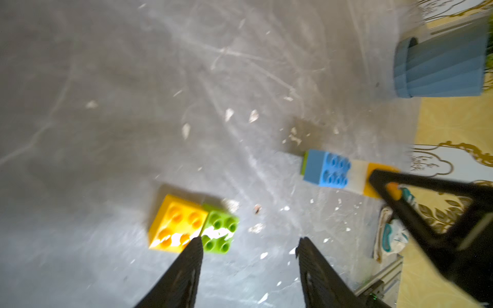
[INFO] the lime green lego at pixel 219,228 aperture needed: 3.0 cm
